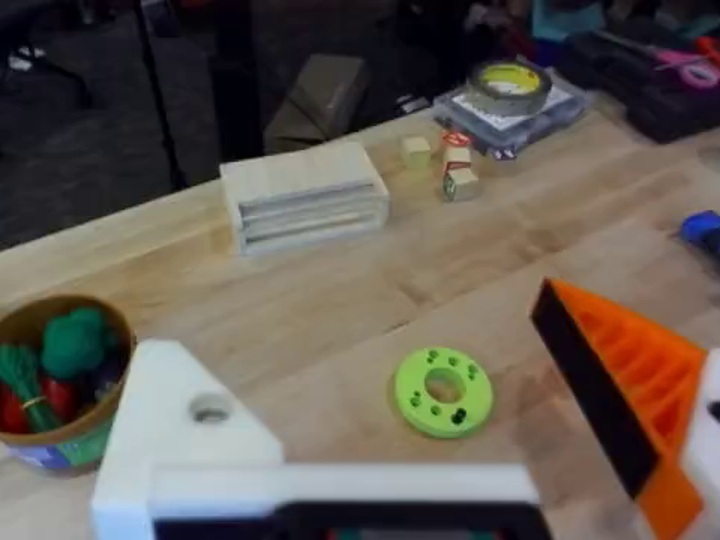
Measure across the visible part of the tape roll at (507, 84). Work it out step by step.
True size ≈ 11.1 cm
Opposite edges: (468, 88), (551, 88)
Size in pixels = 551 − 468 = 83 px
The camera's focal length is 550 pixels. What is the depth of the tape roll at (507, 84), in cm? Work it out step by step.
Depth = focal length × true size / size in pixels = 550 × 11.1 / 83 = 73.6 cm
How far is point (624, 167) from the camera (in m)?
0.734
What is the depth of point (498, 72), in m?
0.793
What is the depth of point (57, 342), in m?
0.455
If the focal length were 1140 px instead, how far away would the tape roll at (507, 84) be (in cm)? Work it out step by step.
Depth = focal length × true size / size in pixels = 1140 × 11.1 / 83 = 152.5 cm
